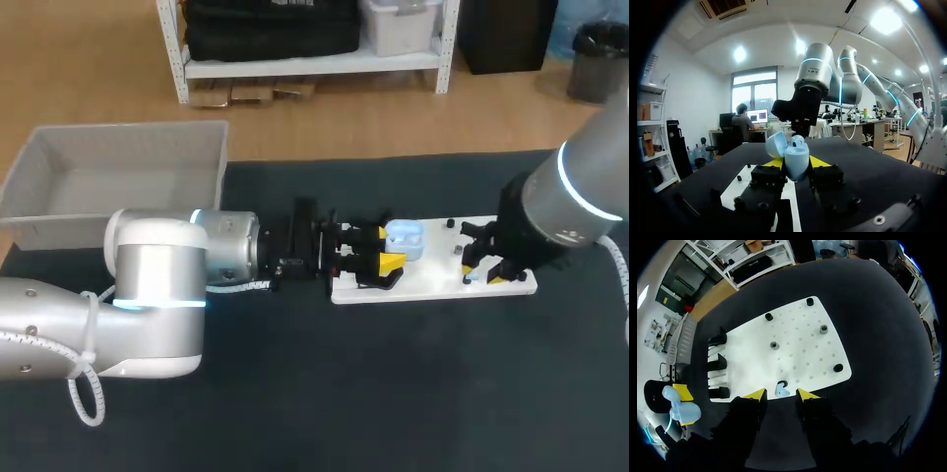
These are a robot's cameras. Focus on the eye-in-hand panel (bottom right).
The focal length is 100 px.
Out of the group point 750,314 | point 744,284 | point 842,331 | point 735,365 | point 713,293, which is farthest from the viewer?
point 713,293

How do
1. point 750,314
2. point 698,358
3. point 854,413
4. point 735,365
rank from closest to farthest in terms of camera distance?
point 854,413
point 735,365
point 750,314
point 698,358

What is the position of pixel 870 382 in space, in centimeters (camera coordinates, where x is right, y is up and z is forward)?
(12.8, -4.5, 11.1)

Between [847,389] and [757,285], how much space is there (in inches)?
13.11

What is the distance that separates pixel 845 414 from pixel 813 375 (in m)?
0.081

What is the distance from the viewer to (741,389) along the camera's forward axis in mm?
165

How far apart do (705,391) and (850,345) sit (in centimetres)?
34.9

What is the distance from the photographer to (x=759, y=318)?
0.648 ft

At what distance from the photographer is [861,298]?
0.146 m

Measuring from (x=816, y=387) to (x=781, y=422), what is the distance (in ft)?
0.254

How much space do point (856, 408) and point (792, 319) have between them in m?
0.180

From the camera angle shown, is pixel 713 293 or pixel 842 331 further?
pixel 713 293

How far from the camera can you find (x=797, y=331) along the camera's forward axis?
163 millimetres

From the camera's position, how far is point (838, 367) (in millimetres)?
121

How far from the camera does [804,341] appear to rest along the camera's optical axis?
15.5cm

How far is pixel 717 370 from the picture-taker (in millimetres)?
197

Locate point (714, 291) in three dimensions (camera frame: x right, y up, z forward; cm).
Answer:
(-217.5, 189.8, 216.8)

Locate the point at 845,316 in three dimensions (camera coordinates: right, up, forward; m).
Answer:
(0.104, 0.063, 0.149)

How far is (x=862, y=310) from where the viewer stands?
0.462ft

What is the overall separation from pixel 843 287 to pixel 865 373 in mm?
183

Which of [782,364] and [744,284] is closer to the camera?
[782,364]

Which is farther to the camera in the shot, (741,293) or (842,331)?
(741,293)

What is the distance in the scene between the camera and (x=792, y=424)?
12.9cm
